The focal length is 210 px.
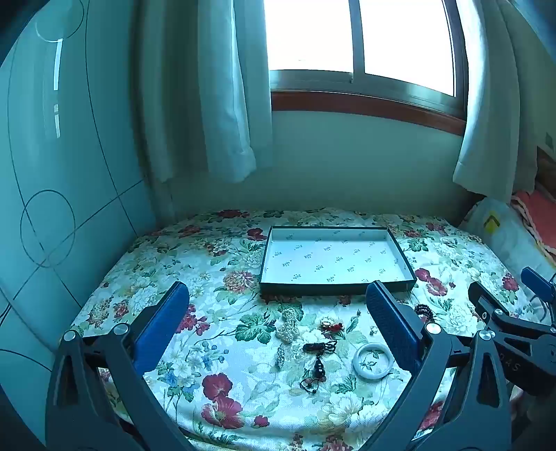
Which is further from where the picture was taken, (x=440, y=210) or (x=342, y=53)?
(x=440, y=210)

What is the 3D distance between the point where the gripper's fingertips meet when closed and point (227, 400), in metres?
0.25

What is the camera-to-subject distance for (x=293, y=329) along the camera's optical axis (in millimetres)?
334

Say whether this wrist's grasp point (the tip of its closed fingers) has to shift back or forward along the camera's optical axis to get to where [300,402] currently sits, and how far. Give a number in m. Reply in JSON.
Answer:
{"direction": "forward", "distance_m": 0.094}

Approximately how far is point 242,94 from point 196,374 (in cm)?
65.5

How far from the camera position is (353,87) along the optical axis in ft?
2.19

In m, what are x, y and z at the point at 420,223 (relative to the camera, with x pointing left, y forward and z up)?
(-0.523, 0.661, 0.002)

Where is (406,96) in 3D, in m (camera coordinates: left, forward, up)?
(-0.529, 0.651, 0.526)

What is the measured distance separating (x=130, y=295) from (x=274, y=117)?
2.233ft

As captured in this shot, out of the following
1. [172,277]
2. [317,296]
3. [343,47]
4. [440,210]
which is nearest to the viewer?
[317,296]

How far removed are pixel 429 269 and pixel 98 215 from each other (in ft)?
3.13

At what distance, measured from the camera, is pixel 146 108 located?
52.5cm

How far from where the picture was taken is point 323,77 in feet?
2.27

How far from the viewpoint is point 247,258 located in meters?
0.52

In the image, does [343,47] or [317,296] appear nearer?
[317,296]

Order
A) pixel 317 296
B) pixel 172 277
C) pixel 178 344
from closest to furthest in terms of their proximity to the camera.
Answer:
pixel 178 344 → pixel 317 296 → pixel 172 277

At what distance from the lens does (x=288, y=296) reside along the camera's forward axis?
41.1cm

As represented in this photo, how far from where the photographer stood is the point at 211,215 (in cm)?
75.7

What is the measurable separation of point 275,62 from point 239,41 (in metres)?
0.28

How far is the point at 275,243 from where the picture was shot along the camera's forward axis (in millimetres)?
565

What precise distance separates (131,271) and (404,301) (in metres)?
0.66

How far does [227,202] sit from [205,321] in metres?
0.55

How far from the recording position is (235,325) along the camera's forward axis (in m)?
0.35

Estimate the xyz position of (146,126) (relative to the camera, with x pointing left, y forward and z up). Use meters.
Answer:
(0.437, 0.560, 0.325)

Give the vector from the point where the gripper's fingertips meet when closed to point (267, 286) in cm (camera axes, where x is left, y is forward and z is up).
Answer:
(2.1, 27.3, -8.6)

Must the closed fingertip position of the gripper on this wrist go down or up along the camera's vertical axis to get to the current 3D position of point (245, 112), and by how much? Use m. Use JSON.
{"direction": "up", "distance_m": 0.351}
